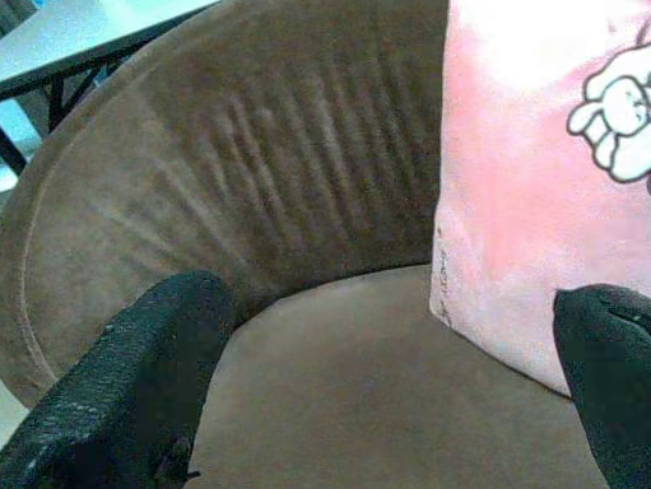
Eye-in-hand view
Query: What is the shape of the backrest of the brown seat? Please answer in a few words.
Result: Curved and rounded
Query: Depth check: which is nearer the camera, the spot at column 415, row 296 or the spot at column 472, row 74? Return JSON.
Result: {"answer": "spot at column 472, row 74"}
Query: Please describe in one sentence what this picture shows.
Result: The picture shows a brown upholstered seat with a curved back, on which a pink item bearing a white cartoon animal rests, with dark gripper fingers visible at the lower left and right edges.
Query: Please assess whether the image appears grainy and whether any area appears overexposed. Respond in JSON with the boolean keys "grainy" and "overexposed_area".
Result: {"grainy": true, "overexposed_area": true}
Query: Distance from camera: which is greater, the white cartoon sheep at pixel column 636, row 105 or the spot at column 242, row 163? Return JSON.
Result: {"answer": "spot at column 242, row 163"}
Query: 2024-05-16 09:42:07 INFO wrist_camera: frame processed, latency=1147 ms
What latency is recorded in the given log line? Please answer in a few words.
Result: 1147 ms
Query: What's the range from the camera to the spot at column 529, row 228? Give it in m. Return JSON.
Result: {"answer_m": 0.429}
